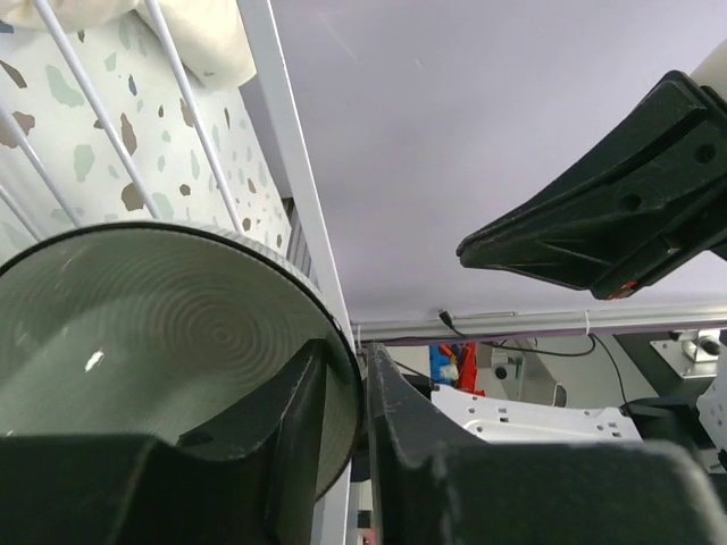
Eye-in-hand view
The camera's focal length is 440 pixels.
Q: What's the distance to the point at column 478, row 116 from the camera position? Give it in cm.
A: 49.2 cm
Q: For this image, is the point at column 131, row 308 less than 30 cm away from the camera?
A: yep
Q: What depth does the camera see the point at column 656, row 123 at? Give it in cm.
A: 19.8 cm
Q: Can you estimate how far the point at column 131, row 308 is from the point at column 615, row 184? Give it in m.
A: 0.207 m
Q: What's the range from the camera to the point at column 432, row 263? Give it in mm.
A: 678 mm
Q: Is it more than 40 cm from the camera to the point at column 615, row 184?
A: nope
